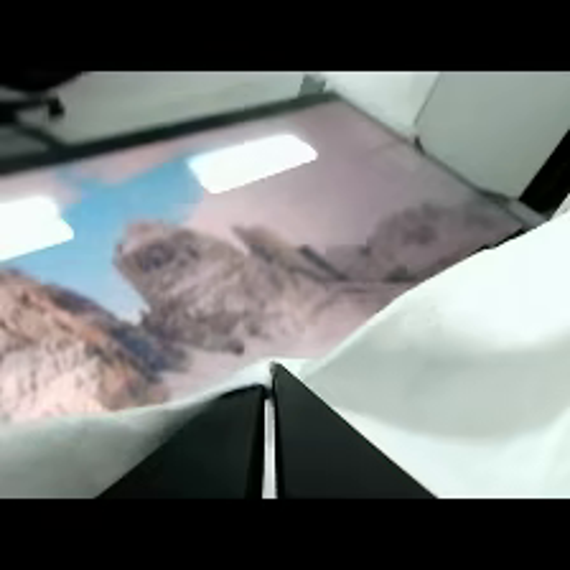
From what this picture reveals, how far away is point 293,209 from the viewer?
1.042 m

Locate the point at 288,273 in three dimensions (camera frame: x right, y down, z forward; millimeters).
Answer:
(34, -32, 919)

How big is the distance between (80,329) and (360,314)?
1.284ft

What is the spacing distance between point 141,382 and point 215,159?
512 millimetres

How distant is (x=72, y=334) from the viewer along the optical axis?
738 mm

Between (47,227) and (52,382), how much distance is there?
27.6 centimetres

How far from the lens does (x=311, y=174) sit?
1127 millimetres

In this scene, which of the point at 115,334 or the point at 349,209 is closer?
the point at 115,334

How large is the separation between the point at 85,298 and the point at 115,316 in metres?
0.049

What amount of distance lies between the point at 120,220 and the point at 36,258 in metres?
0.152

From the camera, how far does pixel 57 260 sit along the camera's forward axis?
818 millimetres

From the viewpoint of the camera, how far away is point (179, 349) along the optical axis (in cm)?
75.8

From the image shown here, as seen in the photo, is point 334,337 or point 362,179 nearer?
point 334,337

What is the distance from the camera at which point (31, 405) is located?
25.79 inches

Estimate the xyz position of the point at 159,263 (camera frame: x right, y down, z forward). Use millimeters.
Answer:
(-152, -45, 869)

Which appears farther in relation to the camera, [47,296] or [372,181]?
[372,181]

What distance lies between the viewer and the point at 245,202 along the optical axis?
40.26 inches

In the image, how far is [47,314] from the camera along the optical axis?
2.475 feet

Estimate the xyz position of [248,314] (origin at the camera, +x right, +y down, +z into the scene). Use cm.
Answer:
(-2.4, 2.7, 83.2)

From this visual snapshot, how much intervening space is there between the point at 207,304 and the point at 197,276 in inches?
2.31

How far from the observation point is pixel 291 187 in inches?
42.54
